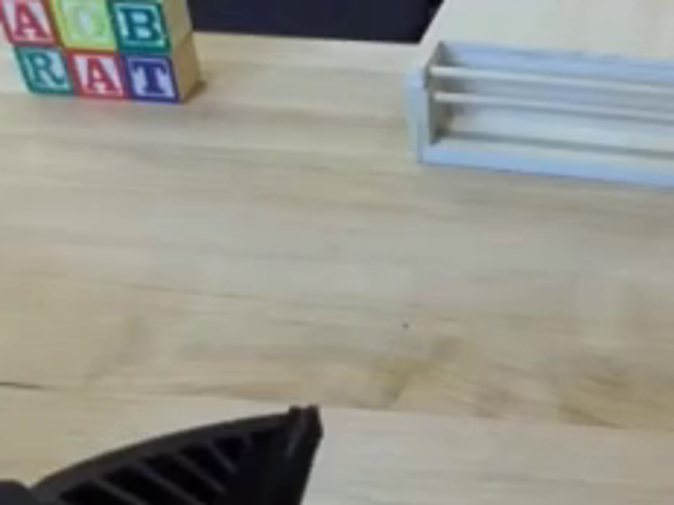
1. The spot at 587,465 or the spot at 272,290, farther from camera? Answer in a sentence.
I'd go with the spot at 272,290.
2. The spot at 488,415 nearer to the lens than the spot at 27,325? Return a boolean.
True
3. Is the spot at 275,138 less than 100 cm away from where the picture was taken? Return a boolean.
True
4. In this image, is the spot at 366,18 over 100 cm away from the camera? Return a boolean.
True
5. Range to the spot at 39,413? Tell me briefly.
43.1 cm or so.
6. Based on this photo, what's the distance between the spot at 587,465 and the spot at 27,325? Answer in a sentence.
I get 24.2 cm.
